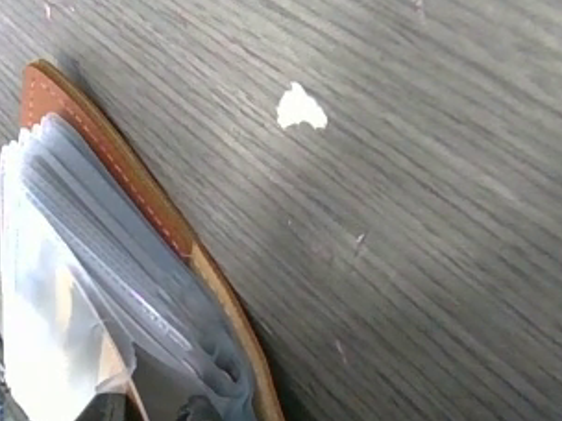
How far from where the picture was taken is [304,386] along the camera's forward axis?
136 millimetres

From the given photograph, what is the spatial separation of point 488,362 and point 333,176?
32mm

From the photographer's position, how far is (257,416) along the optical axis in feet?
0.463

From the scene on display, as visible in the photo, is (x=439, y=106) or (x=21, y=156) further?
(x=21, y=156)

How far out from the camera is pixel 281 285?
0.430 ft

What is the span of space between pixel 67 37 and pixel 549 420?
0.396ft

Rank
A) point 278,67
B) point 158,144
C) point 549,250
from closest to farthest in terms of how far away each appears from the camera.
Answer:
point 549,250, point 278,67, point 158,144

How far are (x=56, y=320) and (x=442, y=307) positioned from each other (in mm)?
93

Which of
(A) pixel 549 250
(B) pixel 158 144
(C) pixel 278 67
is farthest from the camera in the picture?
(B) pixel 158 144

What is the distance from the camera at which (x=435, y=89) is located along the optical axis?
0.307ft

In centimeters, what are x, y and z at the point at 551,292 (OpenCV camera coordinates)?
(2.8, 0.9, 8.9)

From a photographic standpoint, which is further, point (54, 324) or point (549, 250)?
point (54, 324)

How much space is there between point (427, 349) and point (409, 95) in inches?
1.32

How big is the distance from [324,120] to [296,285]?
0.030 m

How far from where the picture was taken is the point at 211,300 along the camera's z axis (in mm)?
146

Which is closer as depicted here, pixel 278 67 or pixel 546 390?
pixel 546 390

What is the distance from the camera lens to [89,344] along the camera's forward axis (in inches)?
6.08

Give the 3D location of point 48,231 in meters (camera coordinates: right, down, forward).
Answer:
(-0.045, 0.004, 0.151)

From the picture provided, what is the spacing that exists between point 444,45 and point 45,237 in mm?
92

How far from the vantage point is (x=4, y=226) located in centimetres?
16.9

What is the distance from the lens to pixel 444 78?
0.092 m

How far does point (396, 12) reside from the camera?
0.095 m

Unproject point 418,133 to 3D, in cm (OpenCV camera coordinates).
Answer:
(1.5, -0.9, 9.8)
